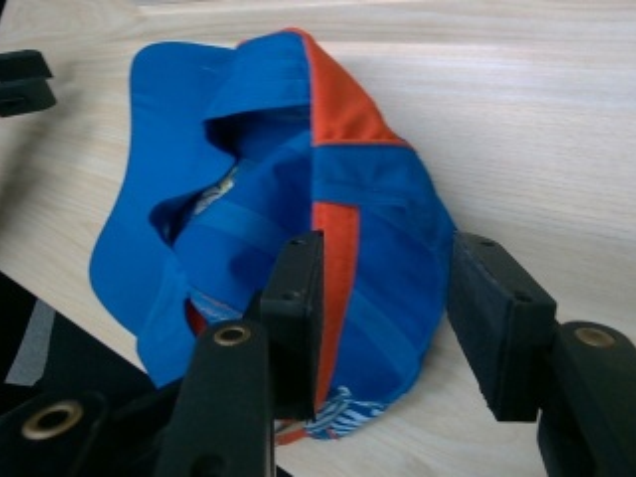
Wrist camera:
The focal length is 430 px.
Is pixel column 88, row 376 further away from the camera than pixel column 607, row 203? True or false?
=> True
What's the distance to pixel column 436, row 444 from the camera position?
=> About 16.7 centimeters
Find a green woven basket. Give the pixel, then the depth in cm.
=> Not in this picture
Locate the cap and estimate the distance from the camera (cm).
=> column 227, row 150, 24.8 centimeters
